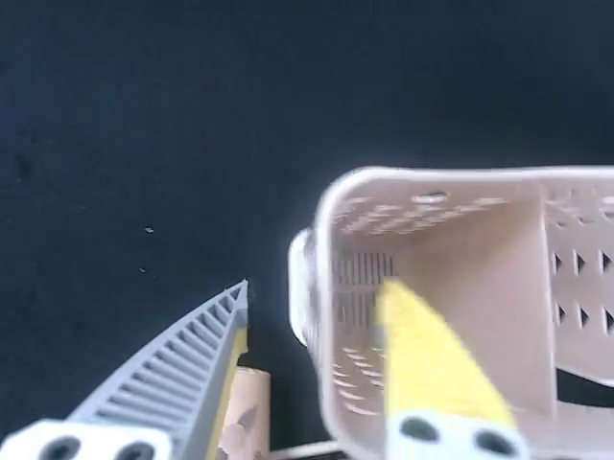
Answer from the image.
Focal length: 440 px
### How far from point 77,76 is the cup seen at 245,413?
23.2 centimetres

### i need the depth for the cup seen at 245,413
22.4 centimetres

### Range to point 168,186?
27.4 centimetres

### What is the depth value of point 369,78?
28.9 centimetres

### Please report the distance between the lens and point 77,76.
28.3 centimetres

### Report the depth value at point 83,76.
28.3 centimetres

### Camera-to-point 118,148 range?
27.7 centimetres

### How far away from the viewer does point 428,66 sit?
29.1 centimetres

